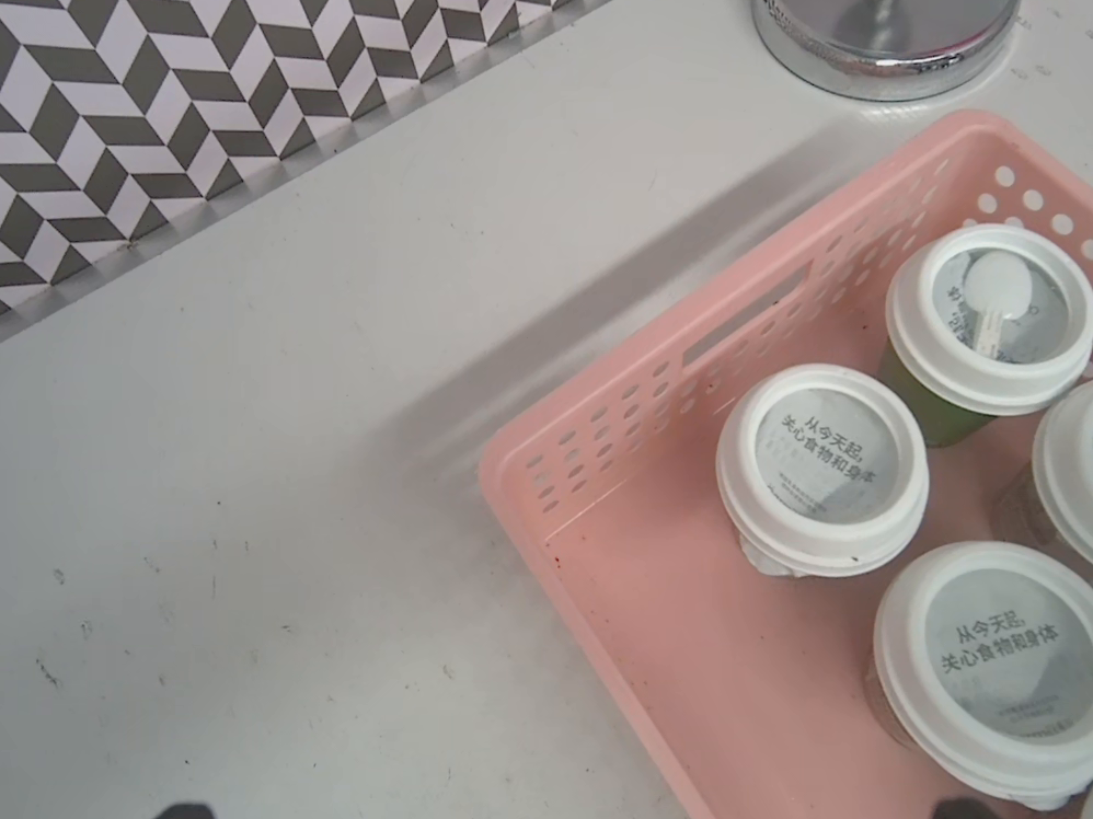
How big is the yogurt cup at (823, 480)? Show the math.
Real span ≈ 7.1 cm
Endpoints: (823, 365), (823, 575)
Span in pixels = 575 − 365 = 210 px
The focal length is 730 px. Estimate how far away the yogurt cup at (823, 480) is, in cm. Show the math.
Depth = focal length × real span / span in pixels = 730 × 7.1 / 210 = 24.7 cm
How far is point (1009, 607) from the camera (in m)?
0.24
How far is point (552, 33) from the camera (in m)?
0.48
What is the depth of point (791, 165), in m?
0.41
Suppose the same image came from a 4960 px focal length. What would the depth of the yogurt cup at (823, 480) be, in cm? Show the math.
Depth = focal length × real span / span in pixels = 4960 × 7.1 / 210 = 167.7 cm
